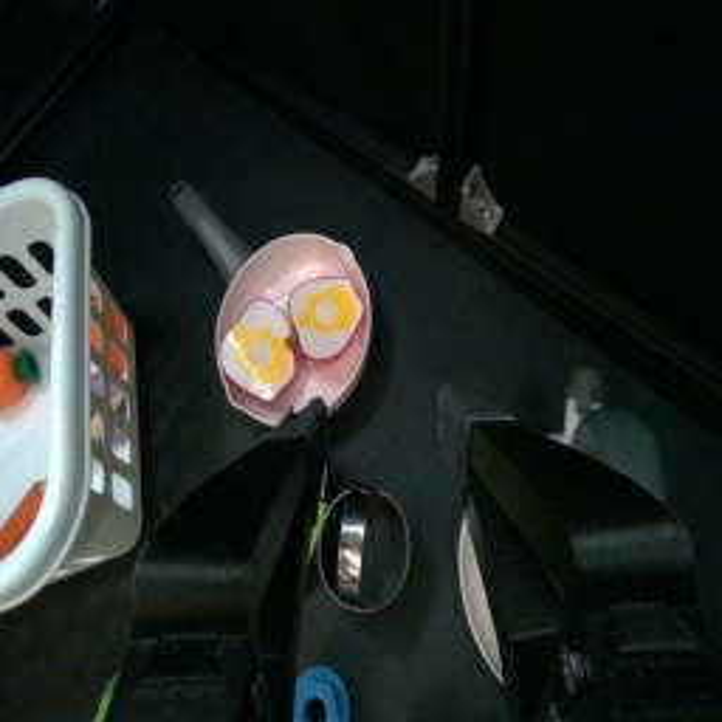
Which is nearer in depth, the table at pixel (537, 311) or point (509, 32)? Point (509, 32) sits closer.
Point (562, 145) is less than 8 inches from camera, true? no
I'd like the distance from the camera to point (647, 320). Estimated at 11.1 inches.
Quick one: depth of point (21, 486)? 12.6 inches, roughly.
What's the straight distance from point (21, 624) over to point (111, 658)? It's about 2.8 inches.
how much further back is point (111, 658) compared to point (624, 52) About 2.6 inches further away.
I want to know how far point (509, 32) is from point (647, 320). Close to 6.3 inches.
